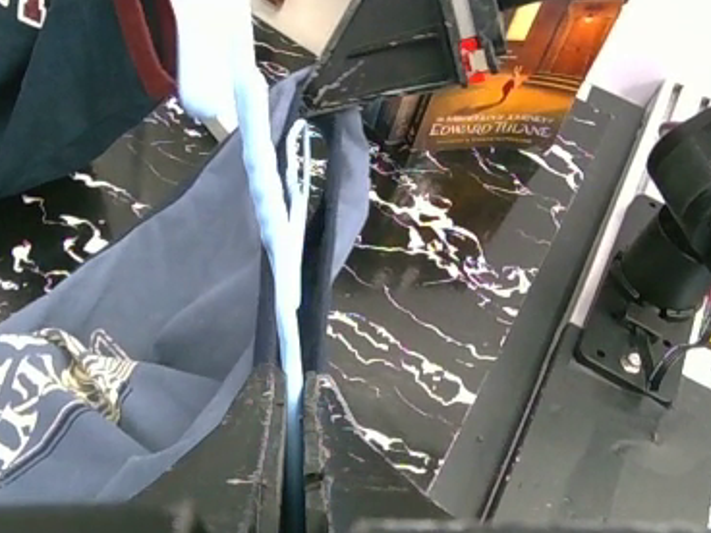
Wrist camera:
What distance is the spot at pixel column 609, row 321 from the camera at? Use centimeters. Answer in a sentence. Measured from the camera, the spot at pixel column 609, row 321 is 53.7 centimeters away.
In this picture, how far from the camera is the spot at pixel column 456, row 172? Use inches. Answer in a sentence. Measured from the camera, the spot at pixel column 456, row 172 is 24.1 inches away.
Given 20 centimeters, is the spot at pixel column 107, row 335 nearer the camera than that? No
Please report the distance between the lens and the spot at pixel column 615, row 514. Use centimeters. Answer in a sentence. The distance between the lens and the spot at pixel column 615, row 514 is 44.0 centimeters.
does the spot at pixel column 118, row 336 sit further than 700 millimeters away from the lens No
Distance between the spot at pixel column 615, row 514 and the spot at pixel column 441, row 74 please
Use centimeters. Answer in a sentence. A string stretched from the spot at pixel column 615, row 514 to the spot at pixel column 441, row 74 would measure 27.3 centimeters.
